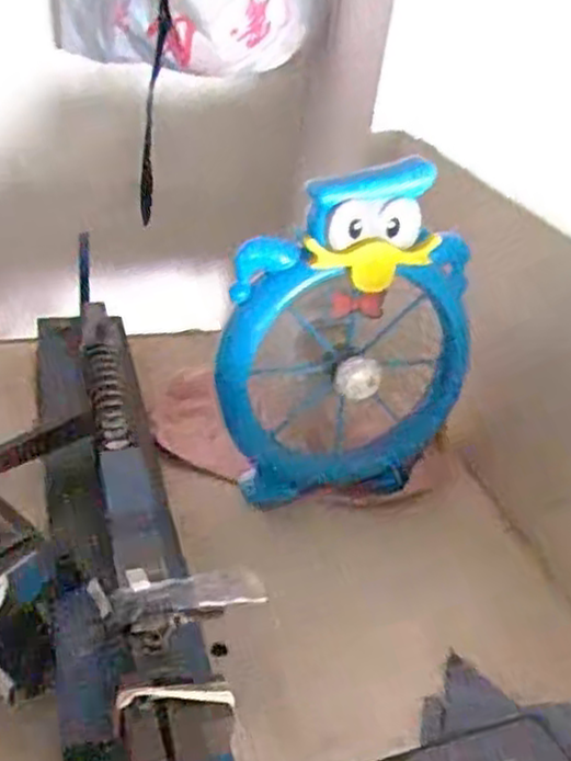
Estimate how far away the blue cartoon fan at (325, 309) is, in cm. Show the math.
Edges: (364, 168), (362, 495)
Real size ~ 28.6 cm
Size in pixels = sqrt((364 - 362)**2 + (495 - 168)**2) = 327 px
Focal length ~ 810 px
Distance from the camera = focal length * real size / size in pixels = 810 * 28.6 / 327 = 70.8 cm
